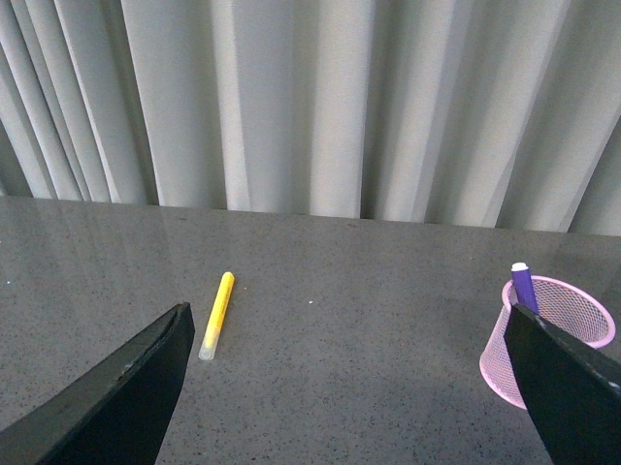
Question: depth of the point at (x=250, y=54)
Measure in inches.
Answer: 21 inches

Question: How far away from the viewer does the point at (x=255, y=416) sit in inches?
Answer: 14 inches

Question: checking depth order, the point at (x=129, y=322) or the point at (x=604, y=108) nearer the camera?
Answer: the point at (x=129, y=322)

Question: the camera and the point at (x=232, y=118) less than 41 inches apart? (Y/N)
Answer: Y

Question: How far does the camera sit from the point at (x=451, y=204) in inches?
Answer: 27 inches

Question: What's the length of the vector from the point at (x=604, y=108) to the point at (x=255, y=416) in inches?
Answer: 24 inches

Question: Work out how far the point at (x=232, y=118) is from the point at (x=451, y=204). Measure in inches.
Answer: 16 inches

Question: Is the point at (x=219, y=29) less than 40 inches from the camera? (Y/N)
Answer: Y

